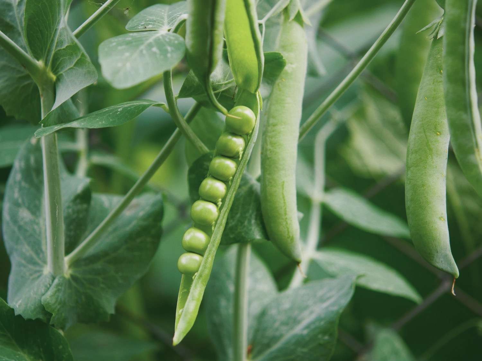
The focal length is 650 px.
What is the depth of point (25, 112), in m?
0.280
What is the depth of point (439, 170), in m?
0.235
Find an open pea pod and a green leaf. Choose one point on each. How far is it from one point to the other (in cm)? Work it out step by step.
Open pea pod: pixel (213, 229), depth ≈ 22.8 cm
Green leaf: pixel (103, 116), depth ≈ 23.3 cm
Difference in the image plane ≈ 5.6 cm
Depth difference = 23.3 − 22.8 = 0.5 cm
Total distance = √(difference in the image plane² + depth difference²) = √(5.6² + 0.5²) = 5.6 cm
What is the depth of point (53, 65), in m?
0.254
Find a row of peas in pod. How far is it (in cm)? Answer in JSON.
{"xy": [215, 187], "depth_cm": 22.4}
